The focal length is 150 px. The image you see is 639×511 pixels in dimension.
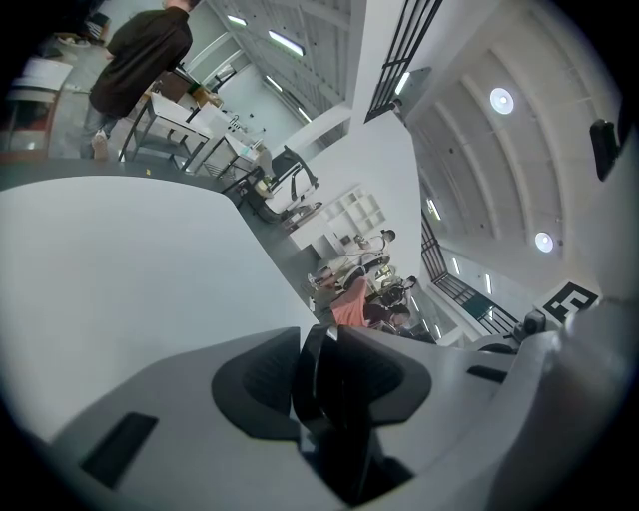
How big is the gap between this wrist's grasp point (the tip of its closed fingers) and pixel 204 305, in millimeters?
224

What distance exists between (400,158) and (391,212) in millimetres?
1344

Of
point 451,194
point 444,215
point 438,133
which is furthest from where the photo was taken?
point 444,215

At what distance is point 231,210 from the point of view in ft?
1.38

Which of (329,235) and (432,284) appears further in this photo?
(432,284)

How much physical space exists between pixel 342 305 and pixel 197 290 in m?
1.82

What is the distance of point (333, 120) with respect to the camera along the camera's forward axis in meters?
2.23

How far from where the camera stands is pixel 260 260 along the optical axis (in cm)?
41.1

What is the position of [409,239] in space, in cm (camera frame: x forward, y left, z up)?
(345.2, -233.0, 30.0)

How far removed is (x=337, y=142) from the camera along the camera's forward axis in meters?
3.08

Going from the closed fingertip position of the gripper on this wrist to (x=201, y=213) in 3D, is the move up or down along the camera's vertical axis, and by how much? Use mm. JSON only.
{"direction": "up", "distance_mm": 146}

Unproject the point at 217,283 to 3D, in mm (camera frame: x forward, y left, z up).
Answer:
(257, 192, -64)

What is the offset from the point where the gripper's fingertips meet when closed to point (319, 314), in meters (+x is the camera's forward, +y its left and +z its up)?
(1.996, -0.018, -0.883)

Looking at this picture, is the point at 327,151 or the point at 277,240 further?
the point at 327,151

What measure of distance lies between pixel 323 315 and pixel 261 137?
735.6 centimetres

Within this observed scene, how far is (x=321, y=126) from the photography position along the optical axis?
2251 millimetres

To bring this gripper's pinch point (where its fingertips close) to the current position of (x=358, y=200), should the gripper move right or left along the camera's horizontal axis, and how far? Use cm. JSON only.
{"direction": "right", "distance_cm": 90.9}

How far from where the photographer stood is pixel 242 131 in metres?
3.75

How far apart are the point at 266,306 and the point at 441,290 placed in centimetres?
619.6

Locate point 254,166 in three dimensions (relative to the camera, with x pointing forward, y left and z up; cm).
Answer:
(163.0, 77.1, 103.9)

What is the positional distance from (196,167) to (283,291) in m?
2.27

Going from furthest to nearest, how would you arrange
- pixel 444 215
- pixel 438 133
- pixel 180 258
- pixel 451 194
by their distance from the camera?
1. pixel 444 215
2. pixel 451 194
3. pixel 438 133
4. pixel 180 258

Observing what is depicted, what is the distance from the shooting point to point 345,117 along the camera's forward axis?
2270mm

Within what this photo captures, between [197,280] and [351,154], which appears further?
[351,154]

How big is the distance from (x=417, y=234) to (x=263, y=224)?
3.59 meters

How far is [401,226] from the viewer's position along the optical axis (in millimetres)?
3380

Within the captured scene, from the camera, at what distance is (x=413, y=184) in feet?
10.23
